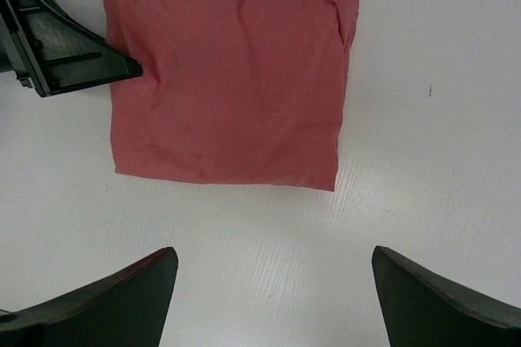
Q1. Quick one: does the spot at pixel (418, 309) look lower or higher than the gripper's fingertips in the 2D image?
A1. lower

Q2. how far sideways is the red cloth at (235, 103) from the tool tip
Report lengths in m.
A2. left by 0.042

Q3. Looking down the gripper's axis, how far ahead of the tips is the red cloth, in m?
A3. 0.239

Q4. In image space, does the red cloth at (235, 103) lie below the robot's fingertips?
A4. no

